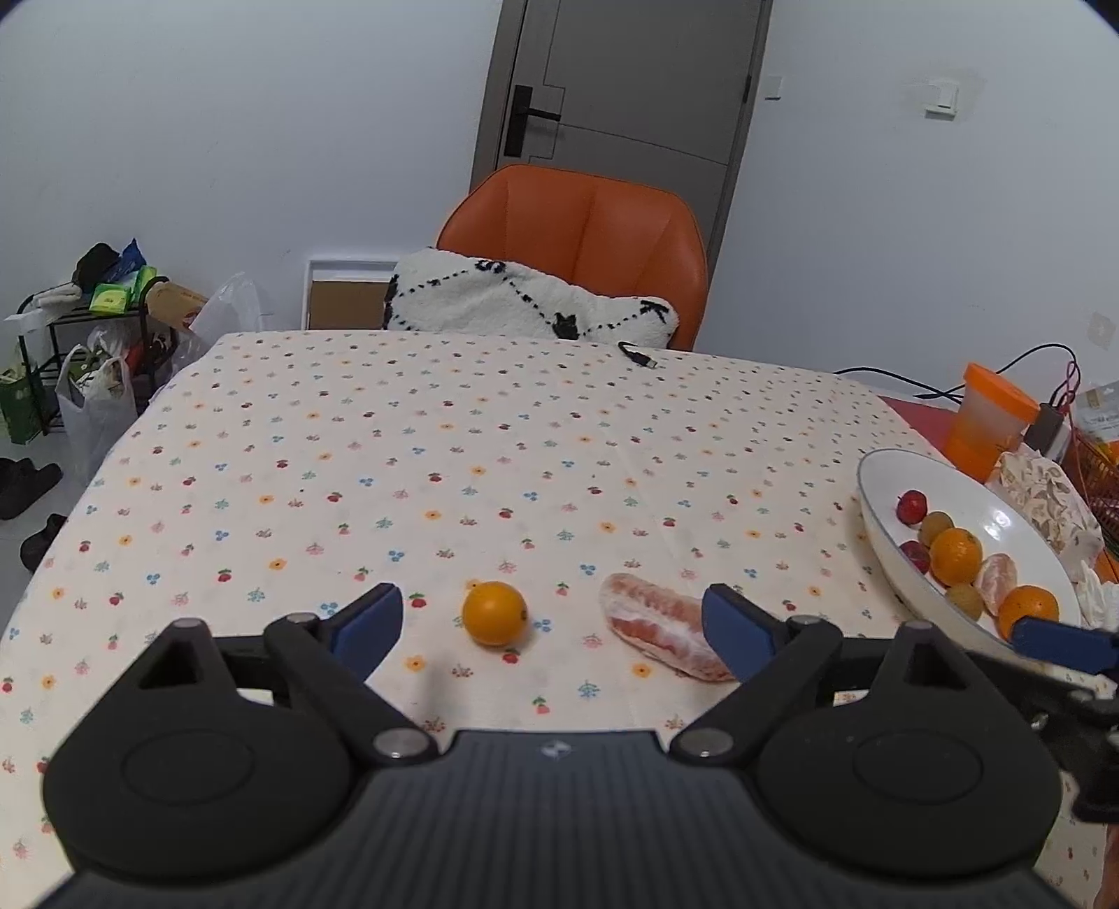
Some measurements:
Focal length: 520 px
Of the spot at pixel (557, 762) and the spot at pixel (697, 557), the spot at pixel (557, 762) is higher.
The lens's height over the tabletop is 17 centimetres.
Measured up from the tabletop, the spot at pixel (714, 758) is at 11 centimetres.
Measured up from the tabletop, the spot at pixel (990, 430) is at 6 centimetres.
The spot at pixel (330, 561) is 0 centimetres above the tabletop.
